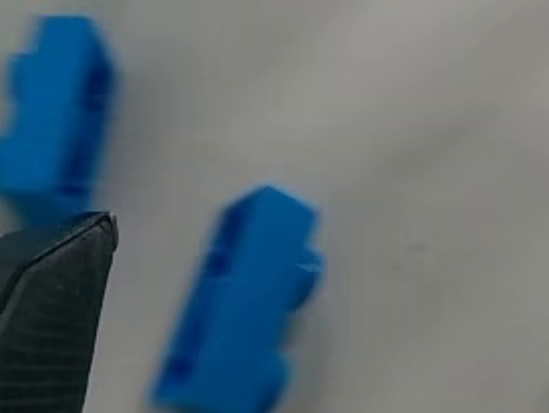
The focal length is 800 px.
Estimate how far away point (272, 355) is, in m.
0.11
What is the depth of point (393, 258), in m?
0.12
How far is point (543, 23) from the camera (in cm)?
14.3
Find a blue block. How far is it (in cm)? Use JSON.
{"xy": [222, 373], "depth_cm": 10.6}
